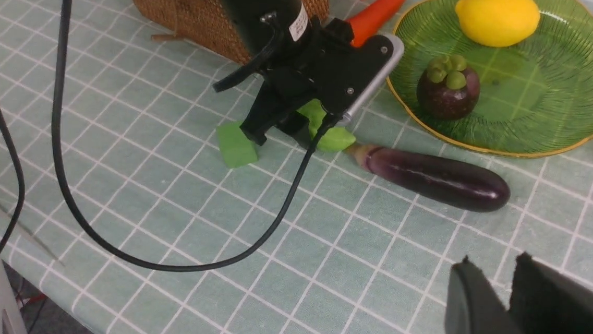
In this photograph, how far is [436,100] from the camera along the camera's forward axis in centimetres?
48.3

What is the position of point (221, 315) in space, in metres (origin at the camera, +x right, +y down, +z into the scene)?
(-0.069, 0.138, 0.438)

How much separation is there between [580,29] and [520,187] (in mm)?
206

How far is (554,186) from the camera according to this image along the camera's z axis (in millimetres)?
460

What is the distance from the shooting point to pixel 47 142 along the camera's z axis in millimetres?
578

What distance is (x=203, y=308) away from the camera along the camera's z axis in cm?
44.4

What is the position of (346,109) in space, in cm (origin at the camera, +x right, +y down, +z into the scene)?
(4.0, -4.5, 37.4)

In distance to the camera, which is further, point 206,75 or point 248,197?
point 206,75

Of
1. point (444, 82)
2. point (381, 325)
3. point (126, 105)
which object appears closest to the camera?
point (381, 325)

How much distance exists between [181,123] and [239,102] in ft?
0.238

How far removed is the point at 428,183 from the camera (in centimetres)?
45.1

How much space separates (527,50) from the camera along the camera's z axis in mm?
553

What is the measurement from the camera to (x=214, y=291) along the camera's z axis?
45.1 centimetres

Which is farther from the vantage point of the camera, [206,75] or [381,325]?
[206,75]

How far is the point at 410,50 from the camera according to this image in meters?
0.561

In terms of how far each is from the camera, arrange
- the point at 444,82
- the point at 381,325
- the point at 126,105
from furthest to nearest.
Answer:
the point at 126,105
the point at 444,82
the point at 381,325

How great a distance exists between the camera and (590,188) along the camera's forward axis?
454 millimetres

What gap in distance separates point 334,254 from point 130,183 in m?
0.241

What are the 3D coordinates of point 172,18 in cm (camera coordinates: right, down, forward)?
(-15.6, -18.9, 61.4)

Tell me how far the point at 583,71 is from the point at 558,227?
195 mm

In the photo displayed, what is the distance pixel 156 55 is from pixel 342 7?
25.4 cm

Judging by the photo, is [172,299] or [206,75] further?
[206,75]

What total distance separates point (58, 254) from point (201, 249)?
0.495ft
